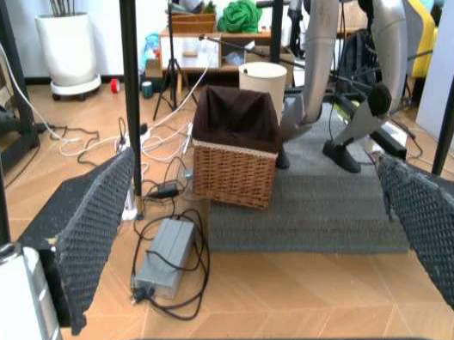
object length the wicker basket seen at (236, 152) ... 29 centimeters
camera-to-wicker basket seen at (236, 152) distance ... 96 centimeters
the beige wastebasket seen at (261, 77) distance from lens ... 130 centimeters
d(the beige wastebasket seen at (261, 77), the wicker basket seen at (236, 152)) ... 45 centimeters
